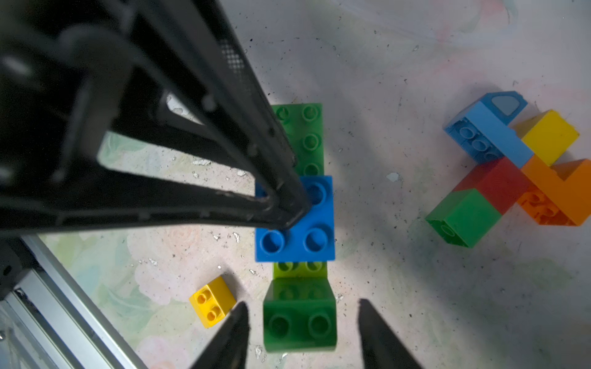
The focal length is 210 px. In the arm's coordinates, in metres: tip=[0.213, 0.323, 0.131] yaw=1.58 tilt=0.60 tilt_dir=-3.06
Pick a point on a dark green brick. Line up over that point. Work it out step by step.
Dark green brick: pixel (298, 322)
Spot straight below the gripper: (299, 309)
Error right in the image ≈ 0.000 m
Error up in the image ≈ 0.001 m
Image right, in the arm's axes = (cos(yaw), sin(yaw)) = (cos(1.58), sin(1.58)) = (-0.009, 1.000)
Image up, in the arm's axes = (-sin(yaw), cos(yaw)) = (-1.000, -0.009)
Move = error right · image right + error up · image up = 0.000 · (-0.009, 1.000) + 0.001 · (-1.000, -0.009) = (-0.001, 0.000) m
Goal = tip + move = (0.213, 0.323) + (-0.001, 0.000) = (0.212, 0.323) m
Distance to move = √((-0.001)² + 0.000²) = 0.001 m
Lined up before the move (within 0.02 m)? 0.001 < 0.02, so yes
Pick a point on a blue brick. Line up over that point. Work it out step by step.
Blue brick: pixel (307, 223)
Spot straight below the gripper: (299, 309)
Error right in the image ≈ 0.003 m
Error up in the image ≈ 0.037 m
Image right, in the arm's axes = (cos(yaw), sin(yaw)) = (cos(1.58), sin(1.58)) = (-0.009, 1.000)
Image up, in the arm's axes = (-sin(yaw), cos(yaw)) = (-1.000, -0.009)
Move = error right · image right + error up · image up = 0.003 · (-0.009, 1.000) + 0.037 · (-1.000, -0.009) = (-0.037, 0.003) m
Goal = tip + move = (0.213, 0.323) + (-0.037, 0.003) = (0.176, 0.326) m
Distance to move = √((-0.037)² + 0.003²) = 0.037 m
Lined up before the move (within 0.02 m)? 0.037 ≥ 0.02, so no
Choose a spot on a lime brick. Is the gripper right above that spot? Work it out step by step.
Lime brick: pixel (298, 268)
Spot straight below the gripper: (299, 309)
Error right in the image ≈ -0.002 m
Error up in the image ≈ 0.016 m
Image right, in the arm's axes = (cos(yaw), sin(yaw)) = (cos(1.58), sin(1.58)) = (-0.009, 1.000)
Image up, in the arm's axes = (-sin(yaw), cos(yaw)) = (-1.000, -0.009)
Move = error right · image right + error up · image up = -0.002 · (-0.009, 1.000) + 0.016 · (-1.000, -0.009) = (-0.016, -0.002) m
Goal = tip + move = (0.213, 0.323) + (-0.016, -0.002) = (0.197, 0.321) m
Distance to move = √((-0.016)² + (-0.002)²) = 0.016 m
Lined up (within 0.02 m)? 0.016 < 0.02, so yes
